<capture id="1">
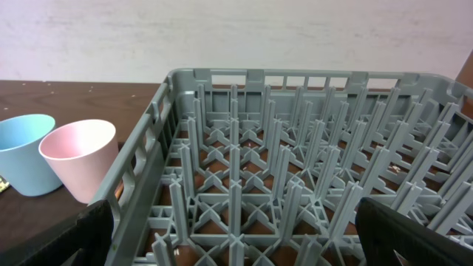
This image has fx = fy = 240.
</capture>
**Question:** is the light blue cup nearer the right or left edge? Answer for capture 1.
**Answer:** Left.

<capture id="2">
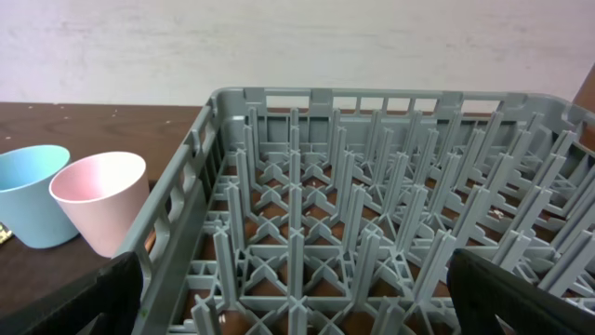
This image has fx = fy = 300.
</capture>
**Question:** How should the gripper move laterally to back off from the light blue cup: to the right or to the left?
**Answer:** Right.

